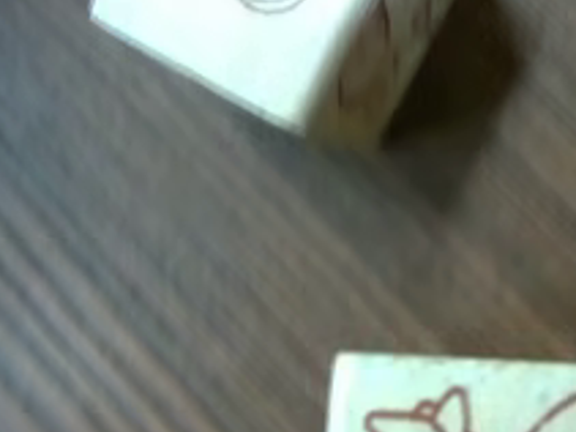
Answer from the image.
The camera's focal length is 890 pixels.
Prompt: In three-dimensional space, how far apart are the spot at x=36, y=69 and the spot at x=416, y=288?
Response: 3 inches

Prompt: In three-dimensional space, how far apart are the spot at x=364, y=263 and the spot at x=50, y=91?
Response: 2 inches

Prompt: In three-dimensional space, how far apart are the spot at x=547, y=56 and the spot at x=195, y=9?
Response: 2 inches

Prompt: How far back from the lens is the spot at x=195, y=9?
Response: 4 inches

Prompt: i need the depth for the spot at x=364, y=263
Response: 5 inches

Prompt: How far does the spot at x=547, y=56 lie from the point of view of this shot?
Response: 5 inches

